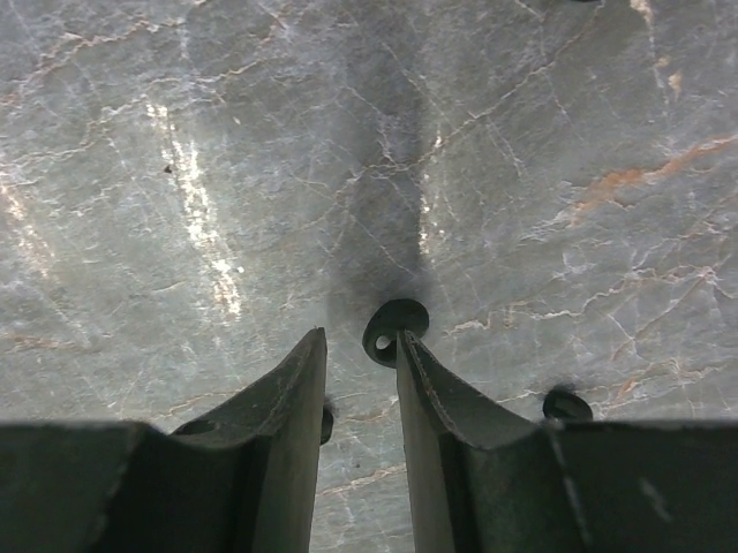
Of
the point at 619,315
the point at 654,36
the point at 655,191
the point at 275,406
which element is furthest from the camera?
the point at 619,315

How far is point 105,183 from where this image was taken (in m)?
0.137

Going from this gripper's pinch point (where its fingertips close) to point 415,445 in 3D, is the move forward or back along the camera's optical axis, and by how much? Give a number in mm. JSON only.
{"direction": "back", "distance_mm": 48}

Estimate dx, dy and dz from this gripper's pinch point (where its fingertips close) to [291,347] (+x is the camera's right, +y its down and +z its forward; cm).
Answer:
(-2.6, 0.5, 1.9)

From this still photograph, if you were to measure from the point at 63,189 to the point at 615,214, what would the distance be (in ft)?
0.578

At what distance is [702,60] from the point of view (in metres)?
0.128

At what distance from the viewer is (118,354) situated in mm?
166

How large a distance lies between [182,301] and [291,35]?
9.3 centimetres

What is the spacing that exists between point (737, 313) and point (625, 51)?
11.1 centimetres

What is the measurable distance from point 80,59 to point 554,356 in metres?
0.184

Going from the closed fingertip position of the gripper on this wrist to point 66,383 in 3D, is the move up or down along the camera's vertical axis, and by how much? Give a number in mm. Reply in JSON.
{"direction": "down", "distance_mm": 20}

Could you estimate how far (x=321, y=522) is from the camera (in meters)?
0.215

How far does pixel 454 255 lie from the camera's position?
15.3 cm

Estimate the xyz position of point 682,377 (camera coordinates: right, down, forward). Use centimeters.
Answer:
(12.8, 4.1, 18.2)

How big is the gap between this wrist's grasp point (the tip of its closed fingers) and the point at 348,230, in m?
0.036

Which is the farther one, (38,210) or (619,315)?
(619,315)

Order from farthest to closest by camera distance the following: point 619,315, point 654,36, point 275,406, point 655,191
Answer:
point 619,315
point 655,191
point 654,36
point 275,406

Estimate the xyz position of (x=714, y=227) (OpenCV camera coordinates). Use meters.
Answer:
(0.118, -0.017, 0.152)

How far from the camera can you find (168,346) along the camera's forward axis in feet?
0.543

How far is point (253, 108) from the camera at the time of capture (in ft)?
0.424

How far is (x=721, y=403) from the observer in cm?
18.9

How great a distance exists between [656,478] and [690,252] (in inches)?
6.17

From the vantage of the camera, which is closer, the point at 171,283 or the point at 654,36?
the point at 654,36

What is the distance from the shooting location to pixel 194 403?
0.178 m

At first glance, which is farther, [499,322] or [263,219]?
[499,322]

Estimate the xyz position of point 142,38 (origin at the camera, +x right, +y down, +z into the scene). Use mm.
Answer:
(-60, -64, 120)

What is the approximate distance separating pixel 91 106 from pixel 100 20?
23 millimetres
